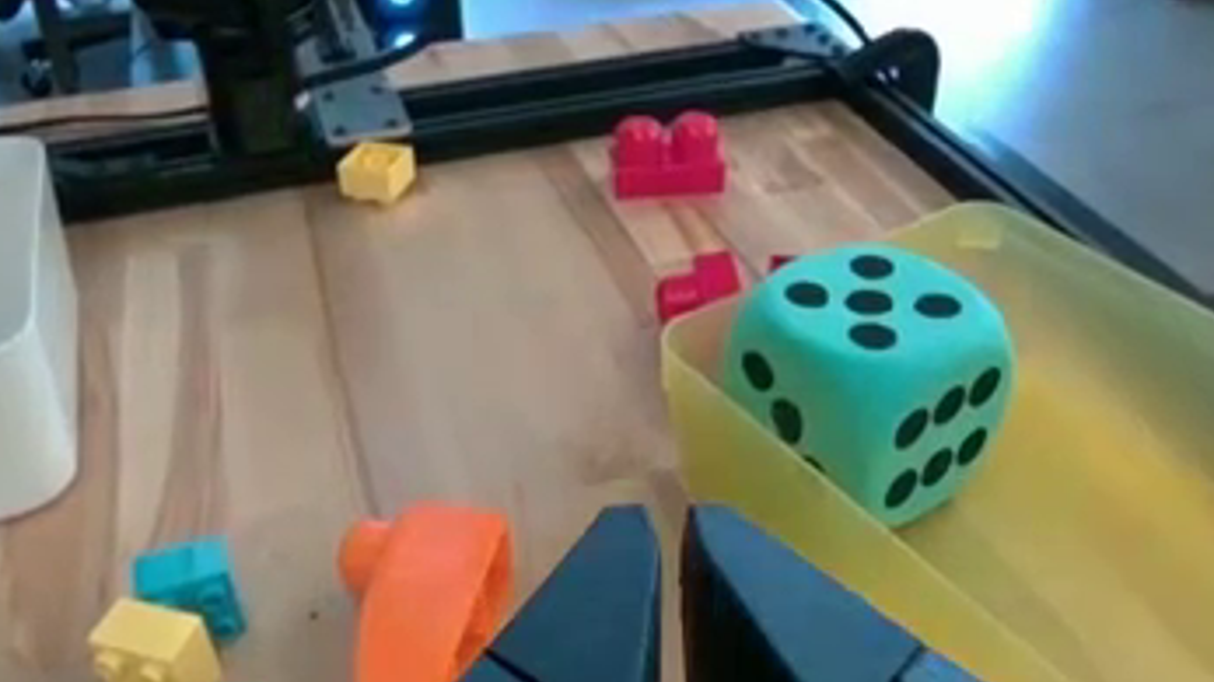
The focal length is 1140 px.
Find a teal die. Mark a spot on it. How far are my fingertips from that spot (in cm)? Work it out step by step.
Where the fingertips would meet: pixel (689, 569), depth ≈ 10.9 cm
Teal die: pixel (869, 347), depth ≈ 39.0 cm
Forward = object depth - fingertip depth = 39.0 - 10.9 = 28.1 cm
Right of the fingertips ≈ 8.9 cm
Down from the fingertips ≈ -2.8 cm
Straight-line distance = sqrt(forward^2 + right^2 + down^2) = sqrt(28.1^2 + 8.9^2 + (-2.8)^2) = 29.6 cm
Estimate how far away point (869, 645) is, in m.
0.08
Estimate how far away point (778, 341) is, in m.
0.41
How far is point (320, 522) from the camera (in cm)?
44.8
